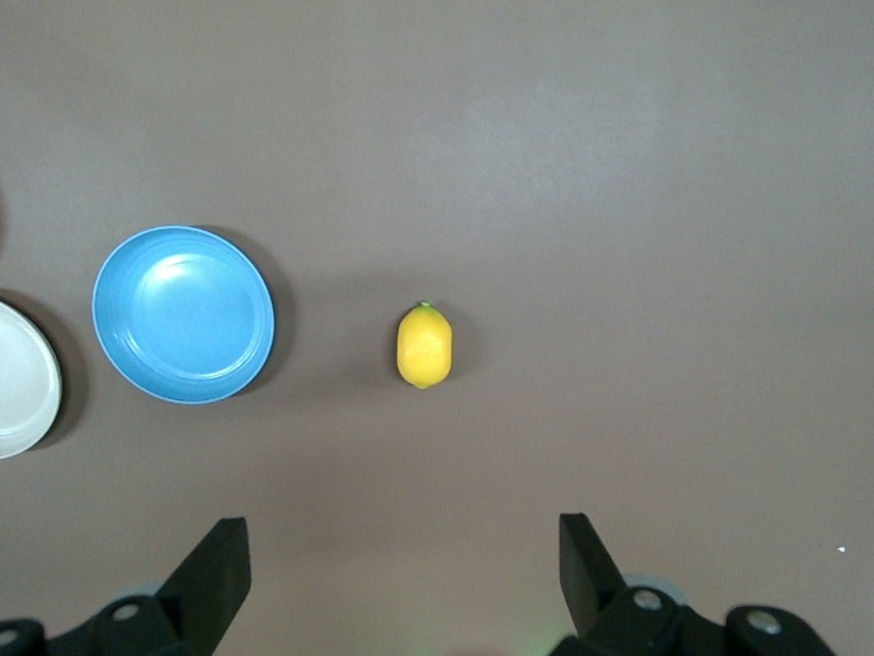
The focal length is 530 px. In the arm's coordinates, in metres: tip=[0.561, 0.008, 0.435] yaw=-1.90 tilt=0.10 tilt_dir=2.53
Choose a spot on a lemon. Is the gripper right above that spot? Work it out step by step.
Lemon: pixel (424, 331)
Where the gripper would land: (437, 302)
Offset right in the picture ~ -0.013 m
Offset up in the picture ~ -0.021 m
Picture right, in the arm's axes = (cos(yaw), sin(yaw)) = (cos(-1.90), sin(-1.90)) = (-0.323, -0.946)
Picture up, in the arm's axes = (-sin(yaw), cos(yaw)) = (0.946, -0.323)
Move = offset right * picture right + offset up * picture up = -0.013 * (-0.323, -0.946) + (-0.021) * (0.946, -0.323) = (-0.016, 0.019) m
Goal = tip + move = (0.561, 0.008) + (-0.016, 0.019) = (0.545, 0.027) m
Distance to move = sqrt((-0.016)**2 + 0.019**2) = 0.025 m
Lined up (within 0.02 m)? 0.025 >= 0.02, so no
